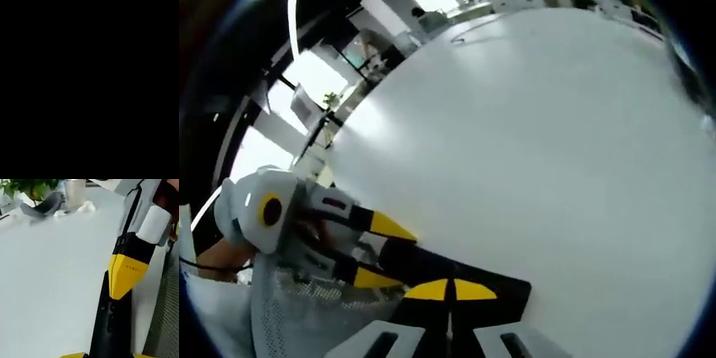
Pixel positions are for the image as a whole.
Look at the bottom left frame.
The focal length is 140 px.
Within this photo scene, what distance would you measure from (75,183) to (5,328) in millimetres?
498

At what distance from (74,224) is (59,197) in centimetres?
21.2

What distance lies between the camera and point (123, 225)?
154 mm

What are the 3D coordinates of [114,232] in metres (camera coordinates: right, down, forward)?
(0.059, -0.089, 0.330)

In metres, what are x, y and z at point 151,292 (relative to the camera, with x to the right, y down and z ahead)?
(0.082, 0.031, 0.172)

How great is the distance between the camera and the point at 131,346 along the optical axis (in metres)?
0.120

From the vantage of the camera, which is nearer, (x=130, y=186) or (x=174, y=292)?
(x=130, y=186)

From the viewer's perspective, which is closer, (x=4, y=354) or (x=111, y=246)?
(x=4, y=354)

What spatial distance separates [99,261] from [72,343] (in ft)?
0.481

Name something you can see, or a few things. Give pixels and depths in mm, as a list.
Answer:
- cup (75, 187): 463 mm

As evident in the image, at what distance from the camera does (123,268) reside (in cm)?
12.5

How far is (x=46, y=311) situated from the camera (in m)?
0.171

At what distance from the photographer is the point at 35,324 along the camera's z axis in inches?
6.20

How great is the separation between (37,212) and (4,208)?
9.062ft

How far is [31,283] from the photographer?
21.9 cm

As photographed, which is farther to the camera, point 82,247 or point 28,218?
point 28,218

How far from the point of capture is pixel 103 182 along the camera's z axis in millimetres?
143

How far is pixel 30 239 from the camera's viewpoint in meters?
0.367
